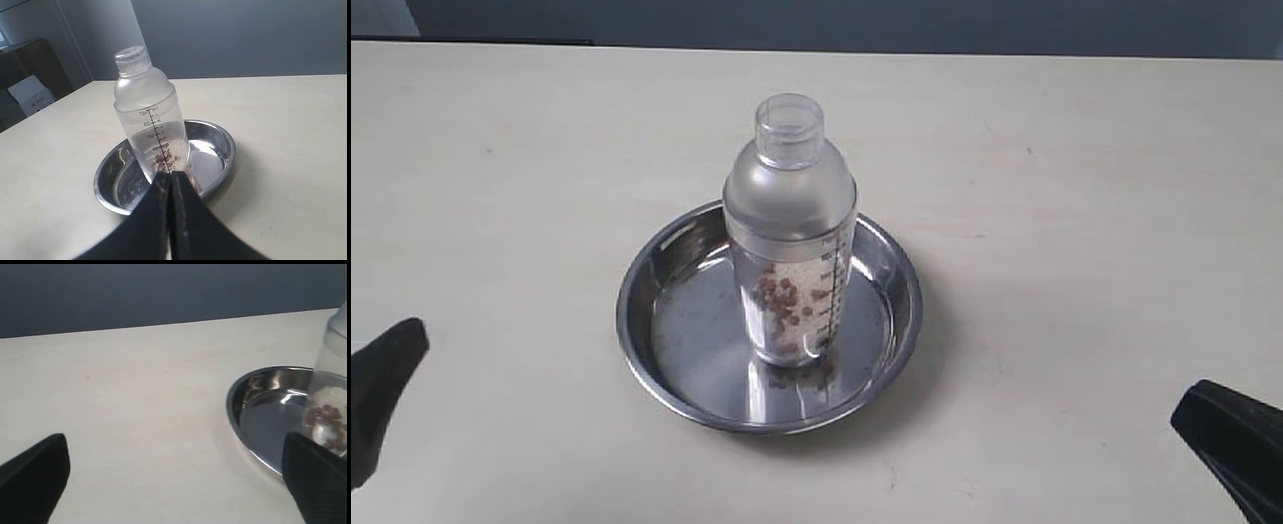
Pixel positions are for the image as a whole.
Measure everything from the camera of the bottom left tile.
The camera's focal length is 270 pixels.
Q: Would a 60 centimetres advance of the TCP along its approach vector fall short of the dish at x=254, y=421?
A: No.
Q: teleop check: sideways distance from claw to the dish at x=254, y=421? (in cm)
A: 11.4 centimetres to the right.
